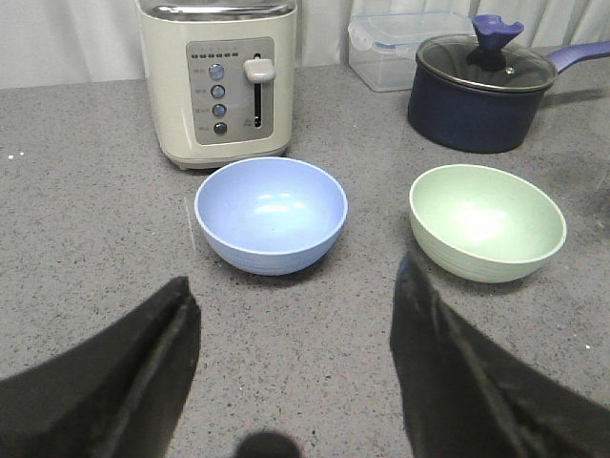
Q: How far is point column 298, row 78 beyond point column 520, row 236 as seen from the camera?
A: 0.286 m.
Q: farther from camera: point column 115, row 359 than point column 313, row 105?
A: Nope.
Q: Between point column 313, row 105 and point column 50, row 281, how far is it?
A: They're about 0.408 m apart.
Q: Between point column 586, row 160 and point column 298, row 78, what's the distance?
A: Just about 0.413 m.
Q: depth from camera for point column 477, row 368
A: Around 0.078 m.
